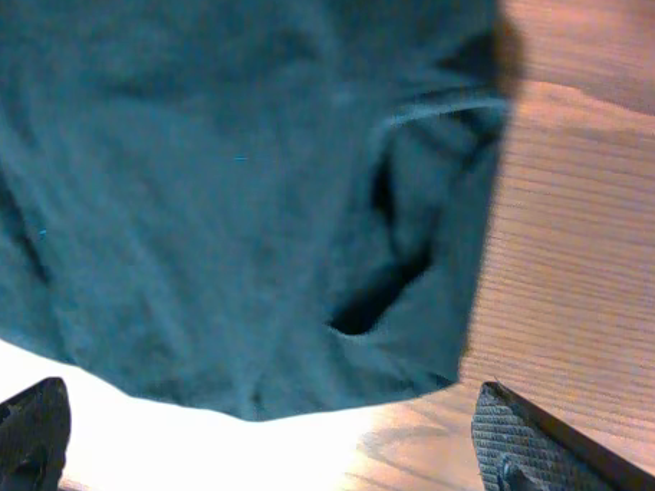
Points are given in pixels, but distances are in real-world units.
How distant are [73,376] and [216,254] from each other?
15.9 cm

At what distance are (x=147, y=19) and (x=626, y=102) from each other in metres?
0.184

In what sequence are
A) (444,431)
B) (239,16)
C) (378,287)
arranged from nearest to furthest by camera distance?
(239,16), (378,287), (444,431)

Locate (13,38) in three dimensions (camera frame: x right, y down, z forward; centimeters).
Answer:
(-13.6, -9.0, 18.6)

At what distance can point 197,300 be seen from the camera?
0.252 meters

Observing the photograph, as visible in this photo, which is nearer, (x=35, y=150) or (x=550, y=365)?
(x=35, y=150)

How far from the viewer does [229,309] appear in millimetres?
253

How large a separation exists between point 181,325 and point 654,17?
0.807ft

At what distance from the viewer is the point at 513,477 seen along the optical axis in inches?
3.43

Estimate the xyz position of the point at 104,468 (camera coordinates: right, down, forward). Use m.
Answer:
(-0.181, 0.182, 0.358)

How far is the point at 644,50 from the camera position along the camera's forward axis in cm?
17.4

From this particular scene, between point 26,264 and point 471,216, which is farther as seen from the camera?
point 26,264

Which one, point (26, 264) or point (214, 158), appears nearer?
point (214, 158)

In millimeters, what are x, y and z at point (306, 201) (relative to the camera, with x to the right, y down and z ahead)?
(-10, -20, 213)

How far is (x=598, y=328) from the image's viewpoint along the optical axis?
0.236m

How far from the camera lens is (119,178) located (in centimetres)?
21.8

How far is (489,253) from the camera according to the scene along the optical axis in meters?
0.221

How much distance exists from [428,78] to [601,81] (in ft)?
0.197

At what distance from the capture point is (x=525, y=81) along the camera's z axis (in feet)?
0.595

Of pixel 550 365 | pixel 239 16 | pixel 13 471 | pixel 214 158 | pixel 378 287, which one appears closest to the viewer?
pixel 13 471

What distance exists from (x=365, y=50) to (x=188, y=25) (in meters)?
0.070

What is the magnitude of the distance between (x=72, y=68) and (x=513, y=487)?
21.5cm

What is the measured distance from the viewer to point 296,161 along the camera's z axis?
0.204 metres
